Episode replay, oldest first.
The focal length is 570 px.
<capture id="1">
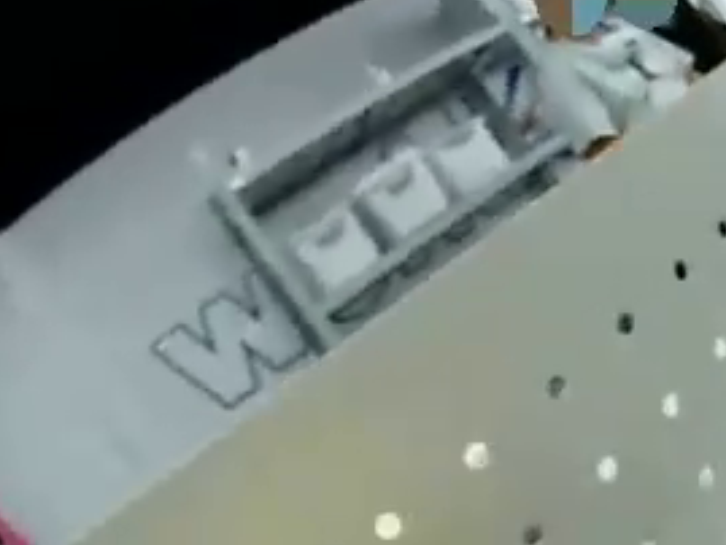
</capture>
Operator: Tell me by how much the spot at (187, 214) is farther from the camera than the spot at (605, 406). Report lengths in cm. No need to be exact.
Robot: Around 247 centimeters deeper.
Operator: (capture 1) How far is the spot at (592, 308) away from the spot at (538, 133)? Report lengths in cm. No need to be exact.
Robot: The distance is about 284 centimeters.
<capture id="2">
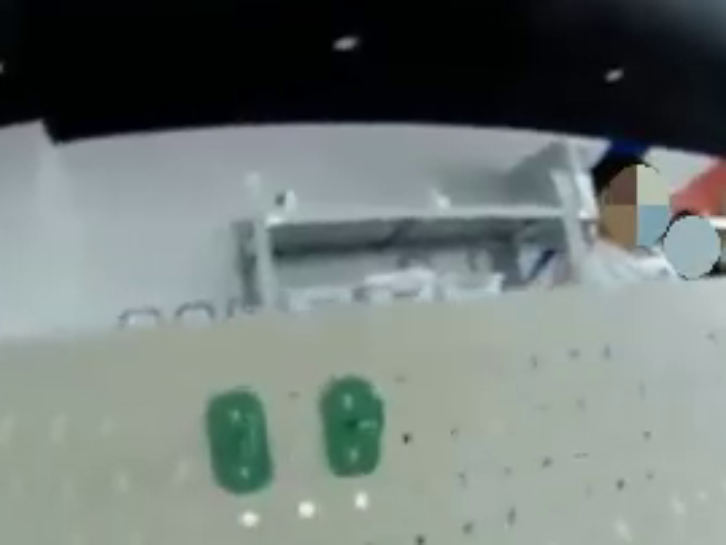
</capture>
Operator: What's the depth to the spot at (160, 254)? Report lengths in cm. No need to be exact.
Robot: Around 264 centimeters.
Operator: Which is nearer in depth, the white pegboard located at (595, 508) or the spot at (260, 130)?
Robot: The white pegboard located at (595, 508) is closest.
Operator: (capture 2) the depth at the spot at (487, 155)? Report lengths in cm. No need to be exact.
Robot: The spot at (487, 155) sits about 332 centimeters away.
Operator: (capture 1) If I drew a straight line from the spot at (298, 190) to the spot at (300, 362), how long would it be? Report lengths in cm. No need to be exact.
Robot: Straight line: 78 centimeters.
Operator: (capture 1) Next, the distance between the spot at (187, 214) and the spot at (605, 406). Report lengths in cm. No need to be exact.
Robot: 264 centimeters or so.
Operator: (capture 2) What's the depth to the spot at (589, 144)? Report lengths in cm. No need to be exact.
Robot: 355 centimeters, roughly.
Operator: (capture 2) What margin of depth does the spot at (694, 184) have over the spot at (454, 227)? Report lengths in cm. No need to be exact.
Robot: The spot at (694, 184) is 105 centimeters farther back.
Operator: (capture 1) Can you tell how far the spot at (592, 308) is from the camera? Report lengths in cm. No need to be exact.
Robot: That's 13 centimeters.
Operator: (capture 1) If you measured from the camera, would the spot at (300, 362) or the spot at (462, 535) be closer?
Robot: The spot at (462, 535) sits closer.
